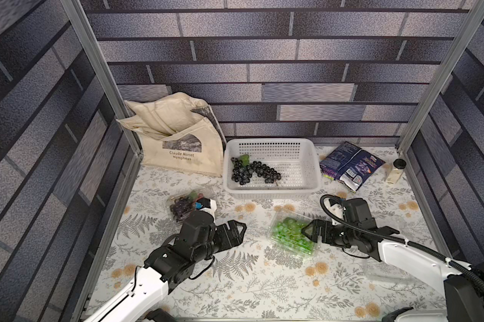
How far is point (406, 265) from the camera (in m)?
0.57
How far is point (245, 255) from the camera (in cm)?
91.7
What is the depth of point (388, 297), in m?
0.83
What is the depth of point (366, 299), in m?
0.83
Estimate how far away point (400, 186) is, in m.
1.10
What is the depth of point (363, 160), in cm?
112.3
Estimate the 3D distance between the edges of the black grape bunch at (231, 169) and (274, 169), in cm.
17.6
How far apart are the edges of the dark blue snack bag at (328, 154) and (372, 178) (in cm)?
19.6
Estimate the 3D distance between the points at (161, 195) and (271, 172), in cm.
43.7
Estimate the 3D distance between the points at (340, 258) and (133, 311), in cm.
65.6
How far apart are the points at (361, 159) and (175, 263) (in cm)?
85.1
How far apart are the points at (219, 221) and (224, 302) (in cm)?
27.8
